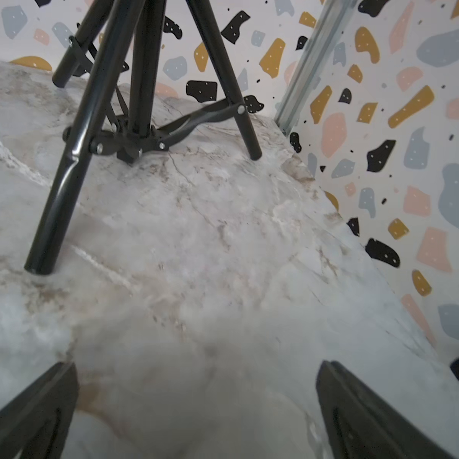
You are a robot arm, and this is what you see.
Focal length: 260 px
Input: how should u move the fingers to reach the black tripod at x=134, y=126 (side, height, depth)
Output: 2.5 inches to the left, 2.3 inches up, 7.8 inches forward
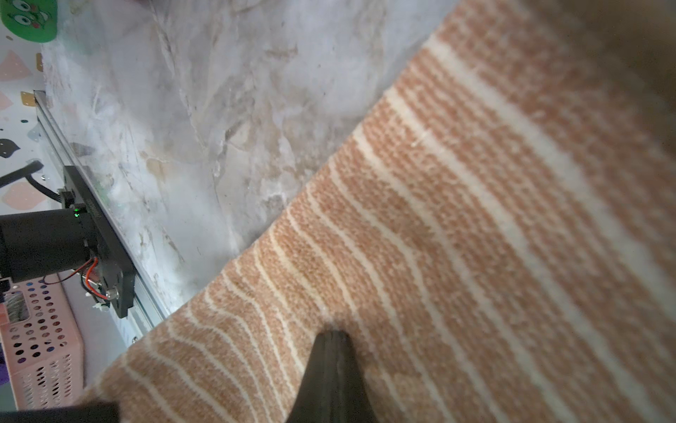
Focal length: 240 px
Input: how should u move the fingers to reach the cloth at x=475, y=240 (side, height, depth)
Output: 1.5 inches to the right, 2.0 inches up, 0.3 inches back
